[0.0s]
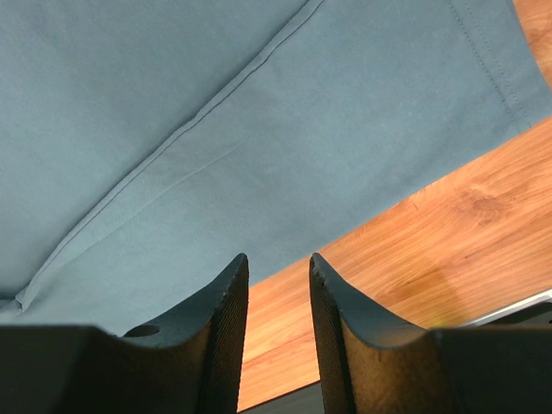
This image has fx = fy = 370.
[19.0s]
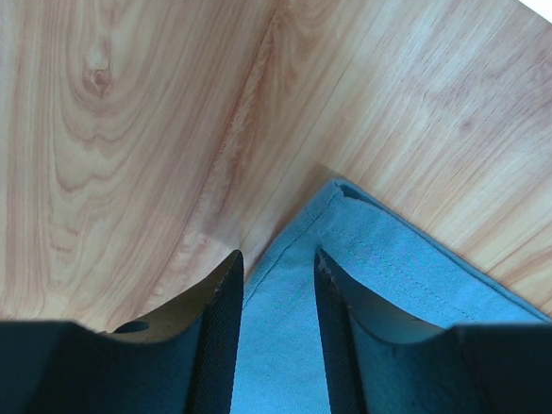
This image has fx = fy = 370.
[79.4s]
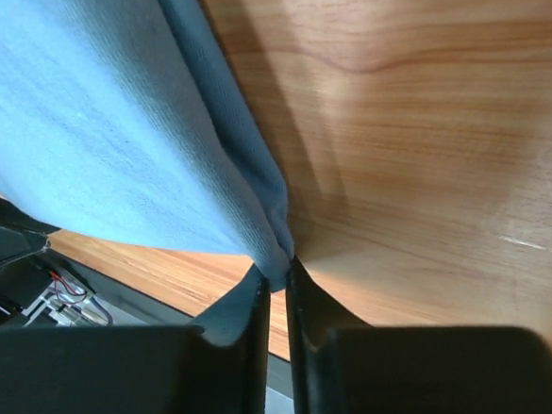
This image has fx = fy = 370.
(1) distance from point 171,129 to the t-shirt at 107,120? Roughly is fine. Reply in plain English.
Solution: Close to 3 cm.
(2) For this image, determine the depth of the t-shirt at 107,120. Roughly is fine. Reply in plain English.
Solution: The camera is 11 cm from the t-shirt at 107,120.
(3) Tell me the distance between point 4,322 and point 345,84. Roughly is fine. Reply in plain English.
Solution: Just about 54 cm.
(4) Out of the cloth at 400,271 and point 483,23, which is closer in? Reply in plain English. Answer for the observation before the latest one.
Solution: Point 483,23, it seems.
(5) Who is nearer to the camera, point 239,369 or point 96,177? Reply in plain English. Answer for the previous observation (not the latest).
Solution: The closer one is point 96,177.
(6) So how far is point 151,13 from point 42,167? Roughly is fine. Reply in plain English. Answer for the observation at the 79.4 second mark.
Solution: About 13 cm, straight-line.
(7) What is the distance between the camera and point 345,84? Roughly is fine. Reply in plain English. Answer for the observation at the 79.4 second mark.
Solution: 8 cm or so.
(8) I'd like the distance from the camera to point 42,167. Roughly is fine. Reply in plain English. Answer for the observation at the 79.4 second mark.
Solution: Point 42,167 sits about 17 cm away.
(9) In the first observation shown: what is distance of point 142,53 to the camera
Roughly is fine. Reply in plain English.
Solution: It's about 22 cm away.
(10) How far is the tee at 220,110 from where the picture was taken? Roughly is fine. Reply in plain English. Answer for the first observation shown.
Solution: It's roughly 23 cm from the lens.
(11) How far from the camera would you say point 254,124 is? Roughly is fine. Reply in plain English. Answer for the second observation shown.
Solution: 13 cm, roughly.
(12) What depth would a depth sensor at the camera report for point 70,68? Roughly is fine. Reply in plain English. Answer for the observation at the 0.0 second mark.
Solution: 22 cm or so.
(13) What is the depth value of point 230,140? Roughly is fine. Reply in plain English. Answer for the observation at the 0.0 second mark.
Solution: It's 24 cm away.
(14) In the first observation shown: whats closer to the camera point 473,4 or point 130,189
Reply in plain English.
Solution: Point 473,4 is in front.
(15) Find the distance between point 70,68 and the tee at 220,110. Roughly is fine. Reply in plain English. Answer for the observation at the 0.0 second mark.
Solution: They're about 9 cm apart.
